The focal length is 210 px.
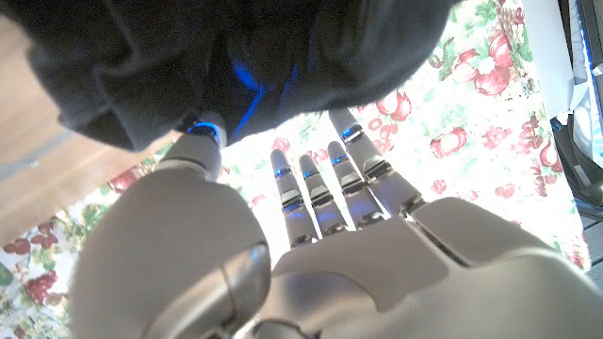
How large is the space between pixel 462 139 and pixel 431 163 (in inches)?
3.75

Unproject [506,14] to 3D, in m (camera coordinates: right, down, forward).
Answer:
(0.440, -0.327, 0.448)

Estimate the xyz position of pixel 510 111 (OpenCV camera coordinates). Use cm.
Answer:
(50.2, -15.2, 50.2)

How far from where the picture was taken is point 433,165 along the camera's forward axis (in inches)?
21.15

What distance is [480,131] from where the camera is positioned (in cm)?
52.6

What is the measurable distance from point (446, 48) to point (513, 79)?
0.171 m

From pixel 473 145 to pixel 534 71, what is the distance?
18.8 centimetres

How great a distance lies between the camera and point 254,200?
525 mm

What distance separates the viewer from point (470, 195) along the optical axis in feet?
1.827

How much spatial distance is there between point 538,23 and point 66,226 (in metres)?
1.235

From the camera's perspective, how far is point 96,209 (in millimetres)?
531

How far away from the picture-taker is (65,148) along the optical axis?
0.270 metres

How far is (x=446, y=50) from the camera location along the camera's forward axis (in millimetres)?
479

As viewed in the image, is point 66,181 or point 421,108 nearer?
point 66,181

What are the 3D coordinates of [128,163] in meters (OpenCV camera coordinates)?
(-0.396, -0.035, 0.474)

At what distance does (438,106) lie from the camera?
20.25 inches

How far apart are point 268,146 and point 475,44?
51.6 cm

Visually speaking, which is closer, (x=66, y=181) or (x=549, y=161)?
(x=66, y=181)

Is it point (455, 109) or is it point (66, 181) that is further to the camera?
point (455, 109)

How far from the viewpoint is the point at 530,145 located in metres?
0.521

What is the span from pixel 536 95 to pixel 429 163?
0.882 ft
